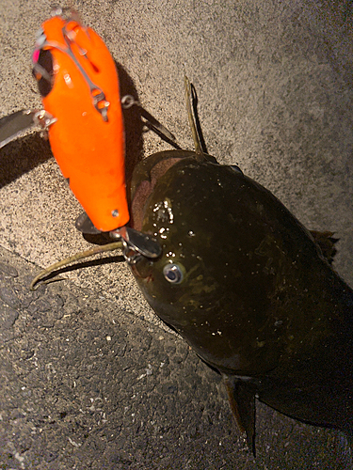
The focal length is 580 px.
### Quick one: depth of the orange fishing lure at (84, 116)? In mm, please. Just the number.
239

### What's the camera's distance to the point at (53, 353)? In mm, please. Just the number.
311

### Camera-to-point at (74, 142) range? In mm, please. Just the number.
243

